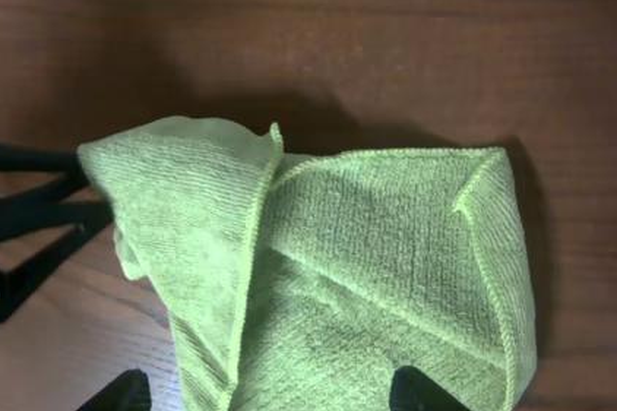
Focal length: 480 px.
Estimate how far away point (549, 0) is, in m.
0.208
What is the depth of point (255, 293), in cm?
26.0
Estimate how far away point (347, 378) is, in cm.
24.5
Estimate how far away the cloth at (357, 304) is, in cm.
23.1
